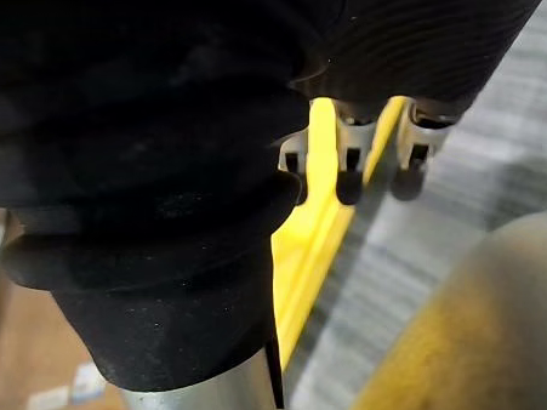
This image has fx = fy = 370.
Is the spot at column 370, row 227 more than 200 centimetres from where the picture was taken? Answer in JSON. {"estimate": false}
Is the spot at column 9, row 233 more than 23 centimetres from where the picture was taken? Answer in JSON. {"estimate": true}
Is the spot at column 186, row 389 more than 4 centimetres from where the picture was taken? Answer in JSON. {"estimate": true}
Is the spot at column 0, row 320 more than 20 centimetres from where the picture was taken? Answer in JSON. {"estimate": true}
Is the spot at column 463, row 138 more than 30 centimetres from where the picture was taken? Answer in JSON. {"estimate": true}
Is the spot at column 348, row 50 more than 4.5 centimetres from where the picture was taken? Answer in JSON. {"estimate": true}
